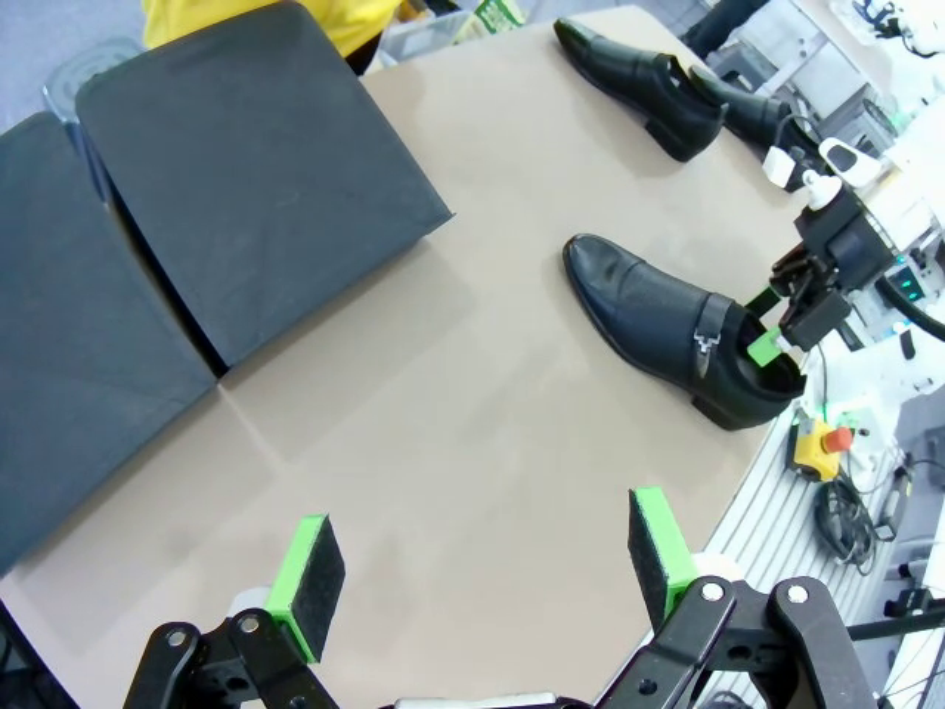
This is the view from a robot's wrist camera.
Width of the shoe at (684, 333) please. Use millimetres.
98 millimetres

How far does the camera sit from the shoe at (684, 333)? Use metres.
0.47 metres

